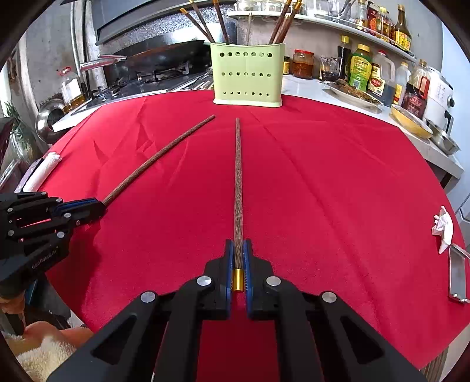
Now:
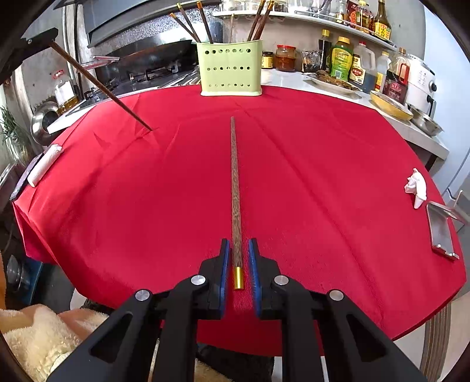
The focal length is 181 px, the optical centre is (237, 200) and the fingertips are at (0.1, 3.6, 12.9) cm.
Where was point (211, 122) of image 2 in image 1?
[225, 139]
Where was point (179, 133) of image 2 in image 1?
[187, 146]
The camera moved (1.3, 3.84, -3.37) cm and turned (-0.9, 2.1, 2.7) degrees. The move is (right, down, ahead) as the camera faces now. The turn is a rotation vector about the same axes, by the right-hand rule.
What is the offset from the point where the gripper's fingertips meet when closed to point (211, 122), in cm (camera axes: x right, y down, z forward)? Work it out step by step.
Match in image 1: (225, 139)
Lens distortion: too large to triangulate
Depth ≈ 26.7 cm
Right of the camera ≈ -4.1 cm
Down from the camera ≈ -12.3 cm
From the fingertips = (right, down, depth) - fingertips = (-4.1, -12.3, 26.7) - (0.1, 3.6, 12.9) = (-4.2, -15.9, 13.8) cm
Would closing now pinch that exact spot? no
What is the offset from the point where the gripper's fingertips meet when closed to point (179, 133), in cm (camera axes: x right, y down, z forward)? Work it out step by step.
Match in image 1: (187, 146)
Lens distortion: too large to triangulate
Depth ≈ 24.9 cm
Right of the camera ≈ -8.7 cm
Down from the camera ≈ -10.0 cm
From the fingertips = (right, down, depth) - fingertips = (-8.7, -10.0, 24.9) - (0.1, 3.6, 12.9) = (-8.8, -13.6, 12.0) cm
Would closing now pinch that exact spot? no
